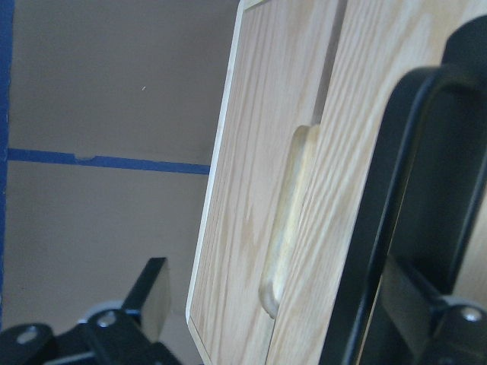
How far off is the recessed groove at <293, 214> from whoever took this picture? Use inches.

8.8 in

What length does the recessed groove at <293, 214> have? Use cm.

12.3 cm

